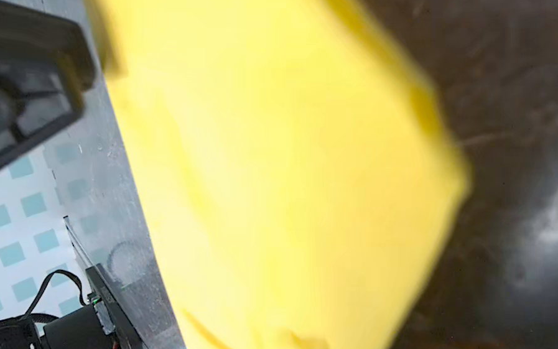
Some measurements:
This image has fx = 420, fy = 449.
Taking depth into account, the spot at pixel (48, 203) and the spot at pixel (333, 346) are 73 cm apart.
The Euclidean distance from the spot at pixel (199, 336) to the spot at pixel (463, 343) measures 8 cm.
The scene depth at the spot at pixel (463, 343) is 6 cm.
